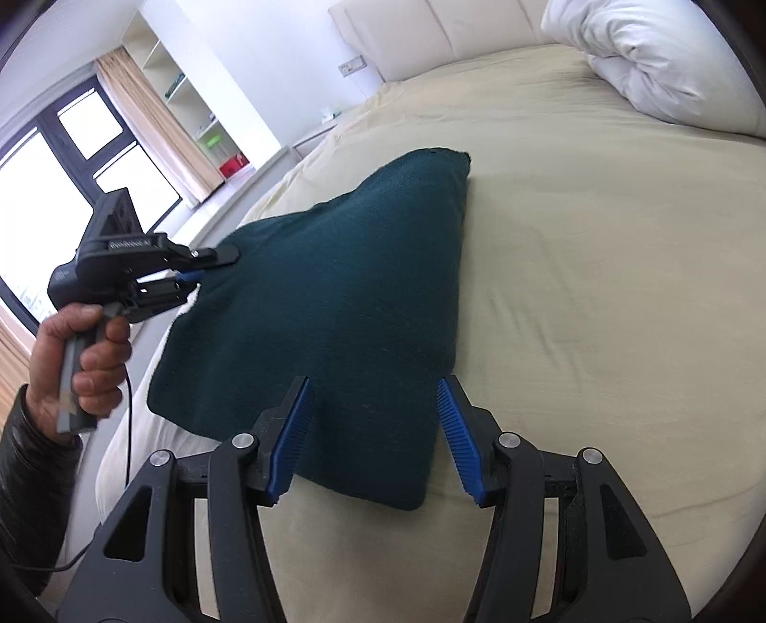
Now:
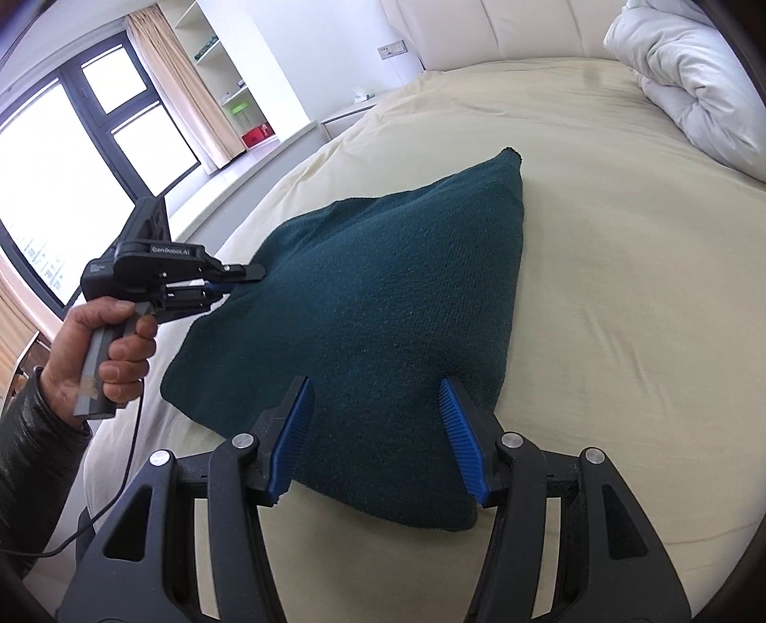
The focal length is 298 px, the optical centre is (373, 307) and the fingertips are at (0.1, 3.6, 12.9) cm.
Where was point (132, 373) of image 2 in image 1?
[107, 381]
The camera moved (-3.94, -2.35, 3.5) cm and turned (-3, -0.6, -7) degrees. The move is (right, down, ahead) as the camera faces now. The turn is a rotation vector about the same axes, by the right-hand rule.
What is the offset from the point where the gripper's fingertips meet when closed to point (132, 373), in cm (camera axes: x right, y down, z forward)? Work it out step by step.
Same point in image 1: (107, 381)
Lens distortion: too large to triangulate
Estimated depth: about 18.6 cm
Right of the camera: about -20.5 cm
Down from the camera: about 5.6 cm
Offset = (right, down, depth) - fingertips = (-20.5, 5.6, 18.6) - (0.1, 3.6, 12.9) = (-20.6, 2.0, 5.7) cm
Between the fingers? no
